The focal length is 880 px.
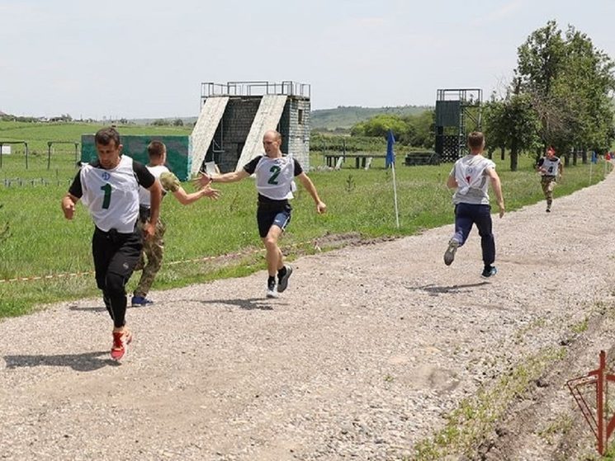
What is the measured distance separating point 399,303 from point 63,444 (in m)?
5.46

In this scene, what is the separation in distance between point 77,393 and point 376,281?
19.5 ft

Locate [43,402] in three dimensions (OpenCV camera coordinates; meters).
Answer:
(-1.87, 1.21, 6.23)

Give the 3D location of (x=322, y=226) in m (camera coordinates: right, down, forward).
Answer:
(0.31, -0.09, 18.62)

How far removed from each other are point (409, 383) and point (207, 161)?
49.6 meters

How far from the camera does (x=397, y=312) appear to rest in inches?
381

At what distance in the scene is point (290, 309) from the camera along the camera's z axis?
9.69 m

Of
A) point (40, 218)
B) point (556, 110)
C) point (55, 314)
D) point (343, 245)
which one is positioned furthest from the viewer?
point (556, 110)

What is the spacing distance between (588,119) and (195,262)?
55078mm

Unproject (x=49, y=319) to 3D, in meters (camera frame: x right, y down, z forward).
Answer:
(-2.62, 0.90, 8.92)

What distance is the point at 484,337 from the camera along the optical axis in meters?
8.58

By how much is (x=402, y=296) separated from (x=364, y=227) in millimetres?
7977

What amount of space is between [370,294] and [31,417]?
5505mm

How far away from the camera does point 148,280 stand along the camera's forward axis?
9.81 m

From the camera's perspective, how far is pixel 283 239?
1638 cm

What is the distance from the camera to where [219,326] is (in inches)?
342

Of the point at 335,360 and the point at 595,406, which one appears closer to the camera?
the point at 595,406

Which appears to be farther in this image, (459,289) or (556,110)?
(556,110)

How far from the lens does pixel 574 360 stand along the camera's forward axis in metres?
7.76

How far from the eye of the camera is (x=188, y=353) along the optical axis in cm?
762

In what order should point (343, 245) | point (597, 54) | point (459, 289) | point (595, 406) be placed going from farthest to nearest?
point (597, 54) > point (343, 245) > point (459, 289) > point (595, 406)

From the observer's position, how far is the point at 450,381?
7058 mm

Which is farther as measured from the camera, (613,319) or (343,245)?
(343,245)
